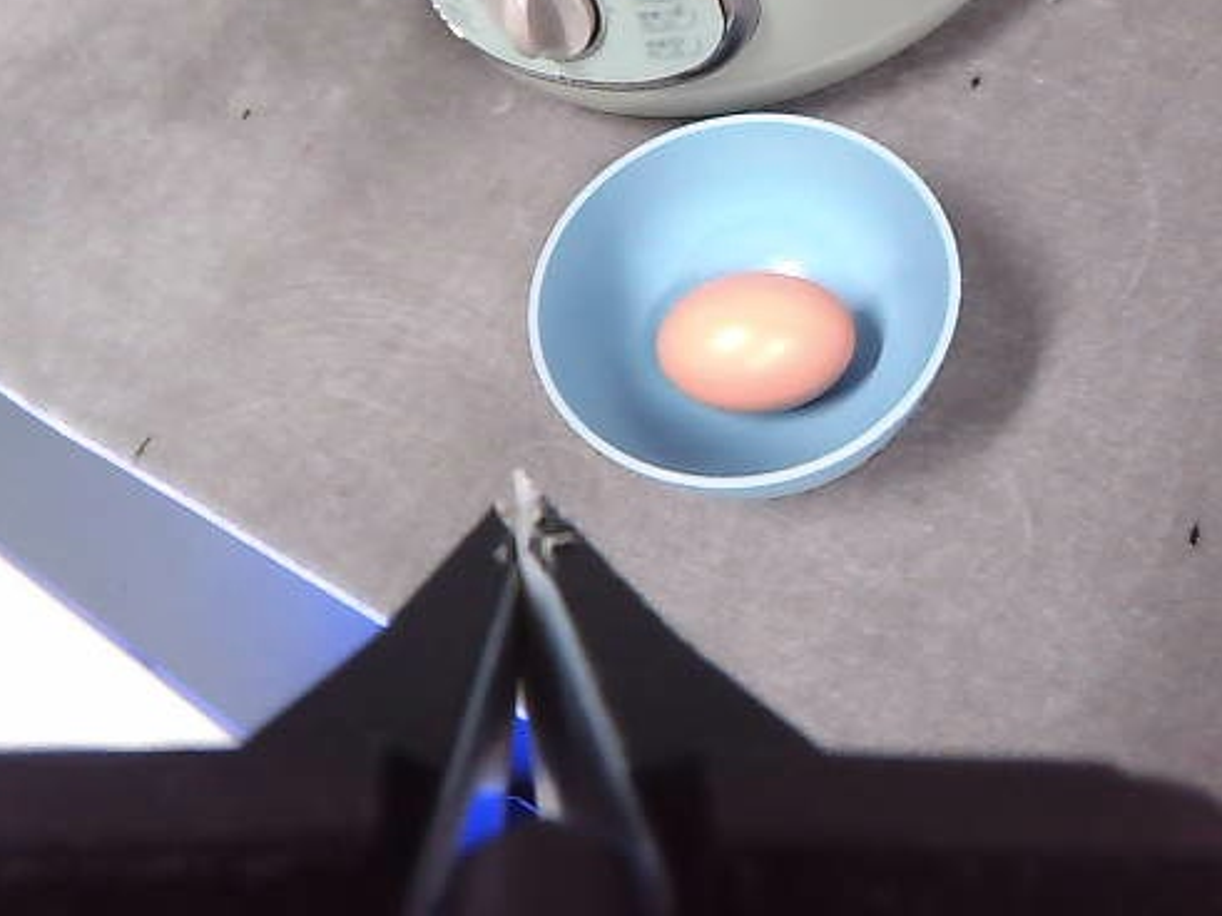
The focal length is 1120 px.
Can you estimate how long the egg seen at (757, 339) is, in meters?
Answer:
0.059 m or so.
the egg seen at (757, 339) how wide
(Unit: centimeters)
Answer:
I'd say 4.2 cm.
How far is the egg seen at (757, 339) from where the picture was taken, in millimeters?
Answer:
It's 327 mm away.
